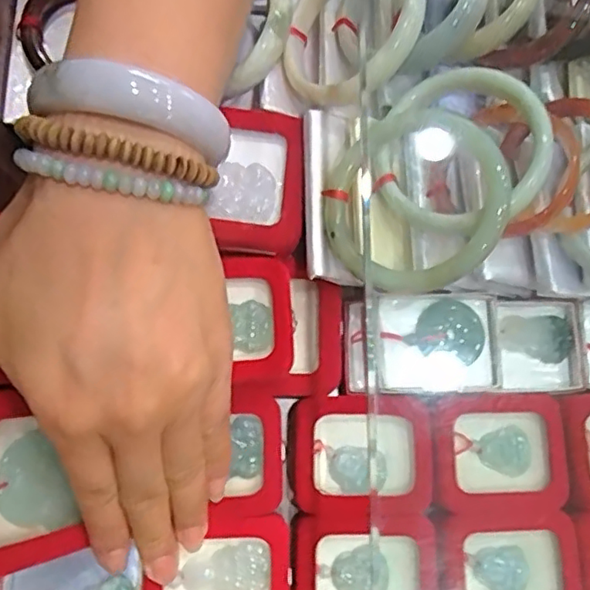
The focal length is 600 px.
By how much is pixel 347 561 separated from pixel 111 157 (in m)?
0.201

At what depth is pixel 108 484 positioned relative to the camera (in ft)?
0.752

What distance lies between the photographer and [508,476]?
28.4cm

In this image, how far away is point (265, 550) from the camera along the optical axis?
274mm

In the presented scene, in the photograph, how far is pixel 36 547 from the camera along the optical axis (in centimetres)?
23.4

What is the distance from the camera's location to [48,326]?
0.647 ft

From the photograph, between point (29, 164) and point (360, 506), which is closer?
point (29, 164)

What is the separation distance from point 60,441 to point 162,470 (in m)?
0.041

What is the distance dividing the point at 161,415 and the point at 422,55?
0.198 metres

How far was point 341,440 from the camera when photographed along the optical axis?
0.935 feet

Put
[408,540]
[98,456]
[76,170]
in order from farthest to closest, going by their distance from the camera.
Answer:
1. [408,540]
2. [98,456]
3. [76,170]

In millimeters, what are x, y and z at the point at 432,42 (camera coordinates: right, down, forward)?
(63, -116, 270)

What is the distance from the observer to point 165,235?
0.669ft

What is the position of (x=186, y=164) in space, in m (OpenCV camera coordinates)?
(-0.036, -0.043, 0.198)

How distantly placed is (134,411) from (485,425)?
0.548 feet

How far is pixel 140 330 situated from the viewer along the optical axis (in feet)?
0.664

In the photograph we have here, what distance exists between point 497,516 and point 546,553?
2.8cm

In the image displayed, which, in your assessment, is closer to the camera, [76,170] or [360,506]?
[76,170]

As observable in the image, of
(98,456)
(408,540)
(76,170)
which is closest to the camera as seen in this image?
(76,170)

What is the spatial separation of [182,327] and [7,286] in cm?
5.7

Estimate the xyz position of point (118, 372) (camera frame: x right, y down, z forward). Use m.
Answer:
(-0.058, 0.026, 0.202)

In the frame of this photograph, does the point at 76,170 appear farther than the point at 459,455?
No

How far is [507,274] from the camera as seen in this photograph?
27.5 cm
